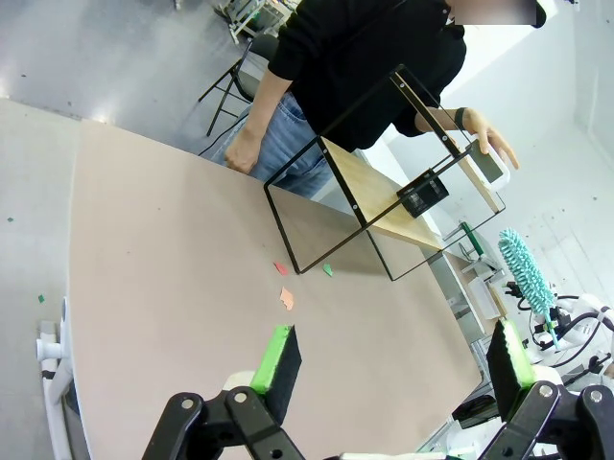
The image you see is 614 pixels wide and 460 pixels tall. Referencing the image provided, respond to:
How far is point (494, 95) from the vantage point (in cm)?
224.2

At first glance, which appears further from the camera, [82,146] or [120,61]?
[120,61]

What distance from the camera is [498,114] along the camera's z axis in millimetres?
2436

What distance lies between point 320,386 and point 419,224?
1.527 ft

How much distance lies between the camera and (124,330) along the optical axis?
1.042ft

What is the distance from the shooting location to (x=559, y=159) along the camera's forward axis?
2.88 m

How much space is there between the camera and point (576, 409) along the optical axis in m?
0.07

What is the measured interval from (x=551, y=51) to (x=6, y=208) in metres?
3.48

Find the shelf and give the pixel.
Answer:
[384, 205]

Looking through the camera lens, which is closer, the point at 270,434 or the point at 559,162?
the point at 270,434

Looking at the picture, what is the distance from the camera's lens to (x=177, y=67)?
2176 mm

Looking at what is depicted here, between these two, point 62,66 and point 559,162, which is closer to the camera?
point 62,66

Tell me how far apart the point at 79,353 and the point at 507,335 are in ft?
1.10

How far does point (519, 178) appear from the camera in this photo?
10.281ft

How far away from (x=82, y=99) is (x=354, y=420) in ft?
5.70

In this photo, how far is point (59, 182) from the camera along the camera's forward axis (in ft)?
3.74

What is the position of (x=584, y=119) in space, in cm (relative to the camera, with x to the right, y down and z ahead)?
(291.4, -121.8, 265.7)

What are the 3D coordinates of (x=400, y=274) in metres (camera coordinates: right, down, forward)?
(0.278, 0.117, 1.003)
